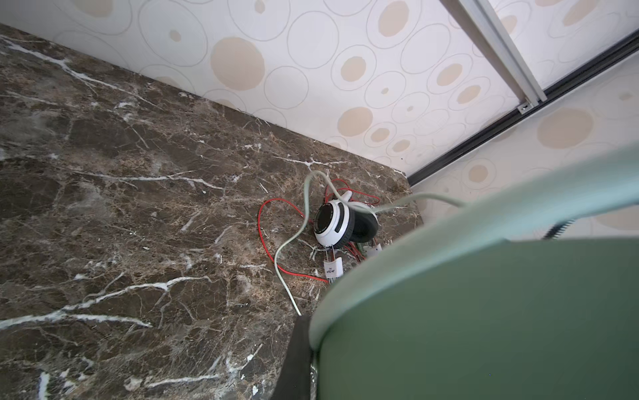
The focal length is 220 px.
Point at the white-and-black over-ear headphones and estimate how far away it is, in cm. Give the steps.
Pixel: (342, 225)
Endpoints: (336, 248), (352, 209)
Size in the image = √((352 − 336)² + (248 − 209)²) = 42 px
True size ≈ 8.1 cm
Distance = focal length × true size ÷ size in the image = 220 × 8.1 ÷ 42 = 42.4 cm
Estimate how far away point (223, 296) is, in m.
0.351
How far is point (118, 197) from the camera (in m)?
0.327
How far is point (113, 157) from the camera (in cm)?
34.4
